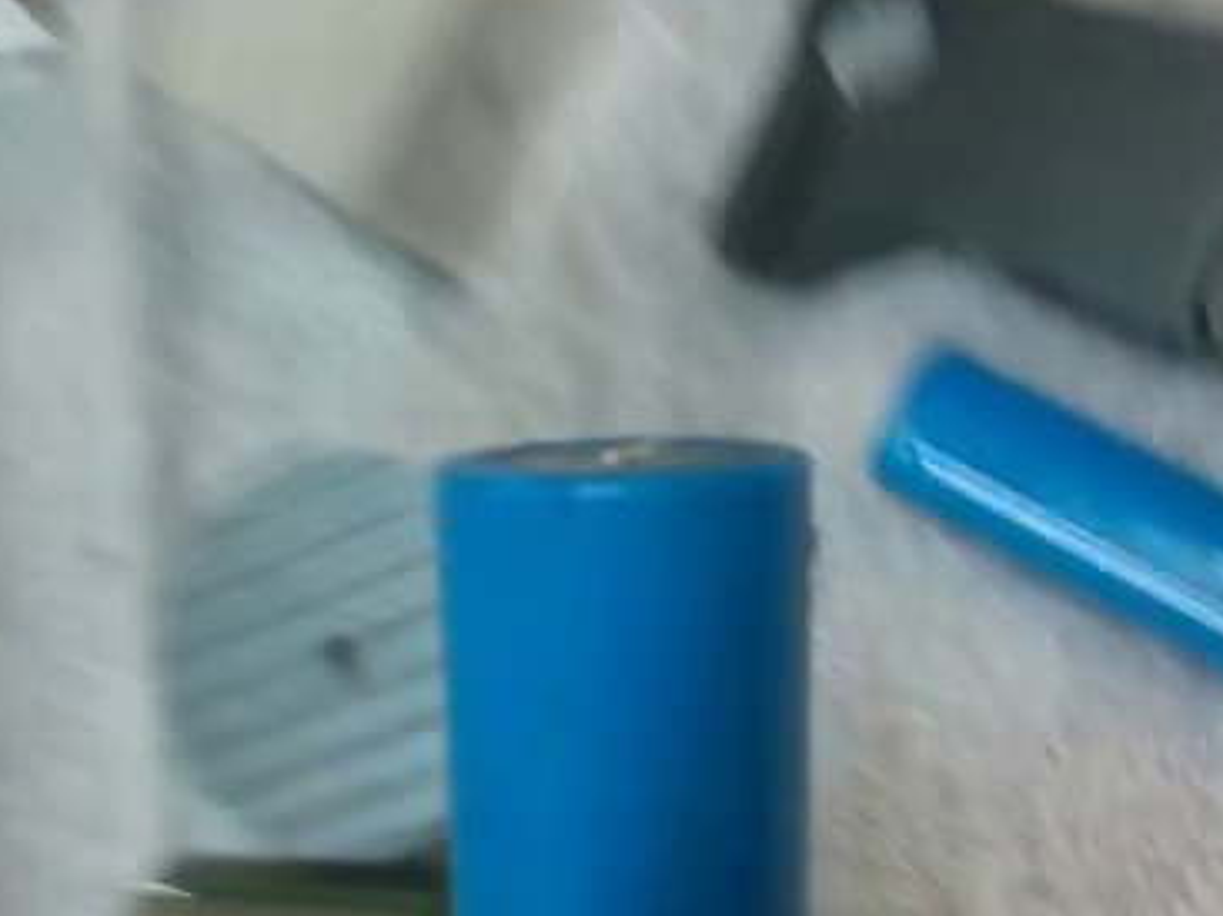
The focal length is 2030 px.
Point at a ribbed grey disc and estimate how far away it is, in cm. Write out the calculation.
Position in the image: (299, 630)
Edges: (291, 469), (315, 853)
Span in the image = sqrt((315 - 291)^2 + (853 - 469)^2) = 385 px
Actual span: about 4.5 cm
Depth = focal length * actual span / span in the image = 2030 * 4.5 / 385 = 23.7 cm
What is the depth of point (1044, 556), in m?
0.229
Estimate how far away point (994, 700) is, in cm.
24.2
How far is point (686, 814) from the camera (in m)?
0.074
